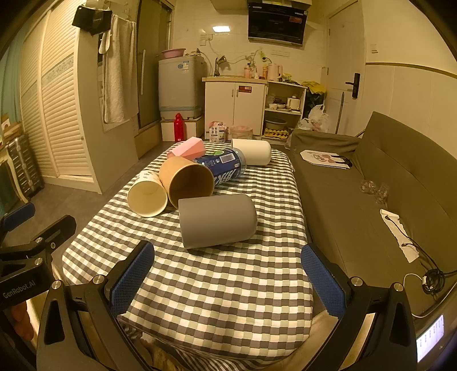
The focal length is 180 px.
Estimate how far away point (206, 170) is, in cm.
29.8
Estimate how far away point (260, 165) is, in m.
0.477
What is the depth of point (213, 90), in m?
1.798
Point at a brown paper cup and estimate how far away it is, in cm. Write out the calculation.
Location: (184, 178)
Endpoints: (164, 186), (209, 169)
Span in pixels = sqrt((209 - 164)^2 + (186 - 169)^2) = 48 px
True span: about 8.1 cm
Distance = focal length * true span / span in pixels = 180 * 8.1 / 48 = 30.4 cm
